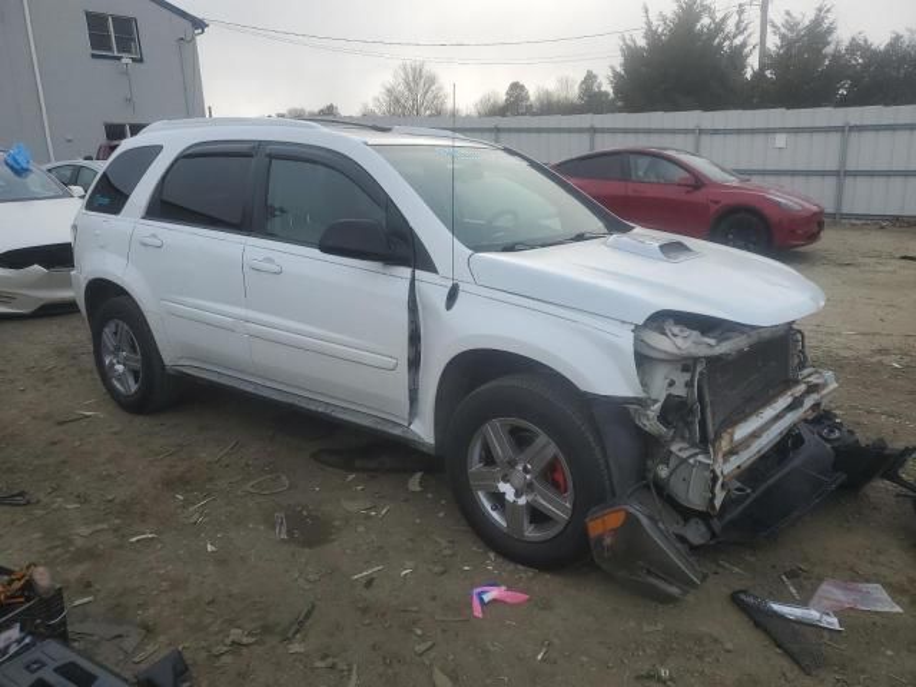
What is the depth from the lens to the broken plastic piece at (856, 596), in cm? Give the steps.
Edge pixels: (809, 602), (902, 610)
True size across the view: about 38.4 cm
Size in the image = sqrt((902 - 809)^2 + (610 - 602)^2) = 93 px
Focal length: about 740 px
Distance = focal length * true size / size in the image = 740 * 38.4 / 93 = 305.5 cm
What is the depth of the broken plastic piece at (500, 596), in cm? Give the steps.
Edge pixels: (472, 614), (527, 594)
True size across the view: about 23.9 cm
Size in the image = sqrt((527 - 472)^2 + (614 - 594)^2) = 59 px
Distance = focal length * true size / size in the image = 740 * 23.9 / 59 = 299.8 cm
